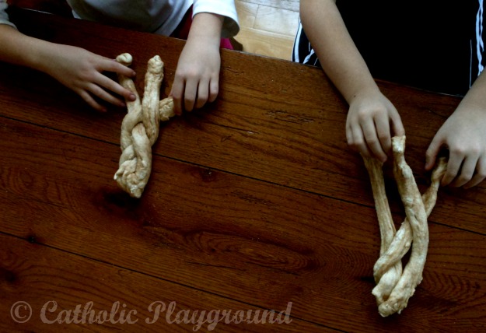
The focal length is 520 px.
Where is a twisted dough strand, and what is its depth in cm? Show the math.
Position in the image: (141, 126)
Edges: (131, 194), (155, 56)
Size in pixels = sqrt((155 - 131)**2 + (194 - 56)**2) = 140 px
Real size ~ 19.9 cm
Distance from the camera = focal length * real size / size in pixels = 520 * 19.9 / 140 = 73.9 cm
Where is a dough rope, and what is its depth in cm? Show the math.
Position in the image: (405, 236)
Edges: (394, 312), (403, 136)
Size in pixels = sqrt((403 - 394)**2 + (312 - 136)**2) = 176 px
Real size ~ 22.9 cm
Distance from the camera = focal length * real size / size in pixels = 520 * 22.9 / 176 = 67.7 cm
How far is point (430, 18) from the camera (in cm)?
78.2
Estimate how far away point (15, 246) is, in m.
0.744
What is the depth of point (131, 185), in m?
0.719
